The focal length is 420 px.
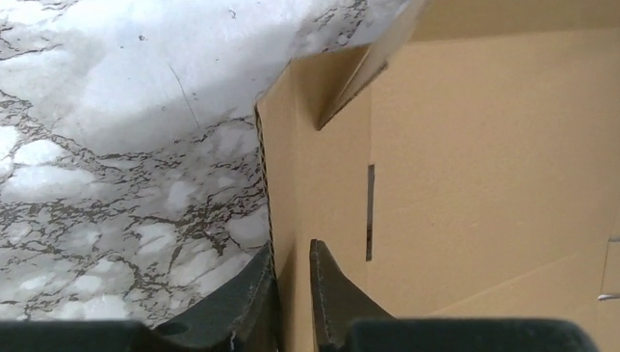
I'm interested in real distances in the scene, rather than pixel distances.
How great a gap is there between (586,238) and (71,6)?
1.273 feet

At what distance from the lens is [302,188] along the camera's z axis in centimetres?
21.5

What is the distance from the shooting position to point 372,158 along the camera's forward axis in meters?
0.230

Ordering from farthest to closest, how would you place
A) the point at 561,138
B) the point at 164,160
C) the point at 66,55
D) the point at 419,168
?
the point at 561,138 > the point at 419,168 > the point at 164,160 > the point at 66,55

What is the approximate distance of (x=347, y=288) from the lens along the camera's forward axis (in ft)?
0.316

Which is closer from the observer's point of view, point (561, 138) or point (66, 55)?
point (66, 55)

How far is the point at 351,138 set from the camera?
0.224 meters

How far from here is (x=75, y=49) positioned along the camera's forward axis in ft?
0.588

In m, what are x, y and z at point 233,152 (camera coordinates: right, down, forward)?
(-0.039, -0.012, 0.214)

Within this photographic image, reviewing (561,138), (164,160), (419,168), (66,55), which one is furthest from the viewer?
(561,138)

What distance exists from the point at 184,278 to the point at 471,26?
205 mm

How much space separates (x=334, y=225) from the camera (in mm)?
226

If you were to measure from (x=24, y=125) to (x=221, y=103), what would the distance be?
0.084m

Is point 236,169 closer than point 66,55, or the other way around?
point 66,55

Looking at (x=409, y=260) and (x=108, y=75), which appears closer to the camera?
(x=108, y=75)

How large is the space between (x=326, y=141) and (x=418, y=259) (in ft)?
0.334

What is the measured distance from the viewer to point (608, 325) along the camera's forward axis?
376 millimetres

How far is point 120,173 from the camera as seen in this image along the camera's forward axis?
193 mm

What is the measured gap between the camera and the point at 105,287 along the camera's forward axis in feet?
0.648

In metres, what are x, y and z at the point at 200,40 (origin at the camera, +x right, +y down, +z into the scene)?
(-0.051, -0.064, 0.200)

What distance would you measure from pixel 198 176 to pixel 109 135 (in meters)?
0.044

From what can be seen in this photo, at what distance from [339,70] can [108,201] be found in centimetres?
12.8

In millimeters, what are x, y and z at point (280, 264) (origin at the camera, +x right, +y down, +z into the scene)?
(-10, 29, 136)
